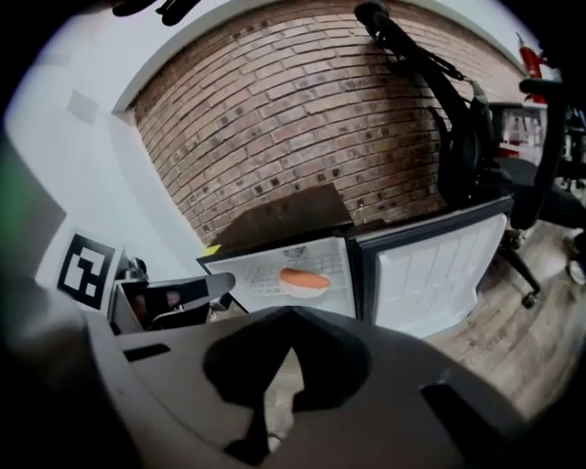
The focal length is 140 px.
I'm checking: the fridge at x=274, y=215 further than 30 centimeters from the camera? Return a boolean.
True
The brick wall at x=301, y=110 is how far from the camera (centimeters)?
45.0 centimeters.
Calculate the distance from the fridge at x=274, y=215 to the brick wall at x=301, y=110. Give it in centimeters.
46.4 centimeters.
Which of these is closer to the viewer: point x=250, y=132 or point x=402, y=226?
Point x=402, y=226.
How far would I have to move to get from point x=402, y=226 to point x=302, y=132 in a straight line (centimeters)?
54.4 centimeters.
